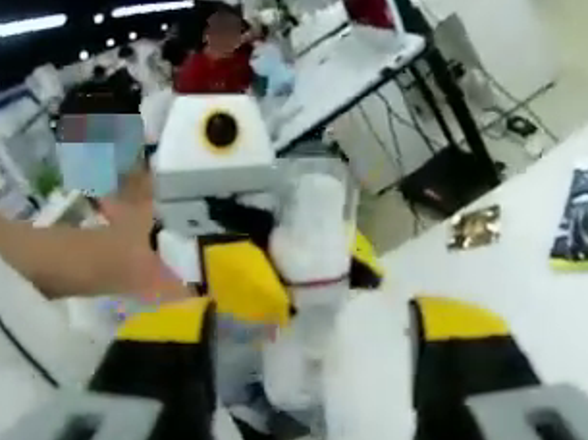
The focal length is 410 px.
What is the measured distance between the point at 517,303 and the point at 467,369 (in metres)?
0.305

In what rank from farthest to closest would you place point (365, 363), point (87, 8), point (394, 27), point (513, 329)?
point (87, 8) > point (394, 27) > point (365, 363) > point (513, 329)

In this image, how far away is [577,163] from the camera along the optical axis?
1.279 feet

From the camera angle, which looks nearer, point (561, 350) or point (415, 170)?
point (561, 350)

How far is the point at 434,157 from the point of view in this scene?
1.822 m

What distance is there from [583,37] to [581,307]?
2444 millimetres

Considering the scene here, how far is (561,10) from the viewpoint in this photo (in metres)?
2.218

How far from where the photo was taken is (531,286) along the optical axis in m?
0.332

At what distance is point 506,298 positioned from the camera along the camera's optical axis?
1.125ft

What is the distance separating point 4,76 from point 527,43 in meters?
5.961

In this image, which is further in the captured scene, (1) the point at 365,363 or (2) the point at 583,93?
(2) the point at 583,93

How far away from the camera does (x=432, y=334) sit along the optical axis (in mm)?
92

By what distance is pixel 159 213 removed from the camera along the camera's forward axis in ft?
0.736

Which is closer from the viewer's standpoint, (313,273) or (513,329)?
(313,273)

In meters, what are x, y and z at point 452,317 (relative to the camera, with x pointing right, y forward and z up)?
(0.040, 0.098, -0.027)

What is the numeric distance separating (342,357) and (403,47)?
15.08 inches

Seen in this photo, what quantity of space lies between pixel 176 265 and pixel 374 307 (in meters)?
0.300

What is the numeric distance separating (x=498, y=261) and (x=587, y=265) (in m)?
0.098

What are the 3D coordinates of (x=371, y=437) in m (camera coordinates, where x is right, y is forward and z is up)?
(0.063, 0.317, -0.196)

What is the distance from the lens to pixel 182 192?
0.778ft

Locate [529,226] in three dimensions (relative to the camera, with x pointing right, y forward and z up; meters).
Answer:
(0.249, 0.384, -0.019)

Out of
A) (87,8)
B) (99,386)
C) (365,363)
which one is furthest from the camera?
(87,8)

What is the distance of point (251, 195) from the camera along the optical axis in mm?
256
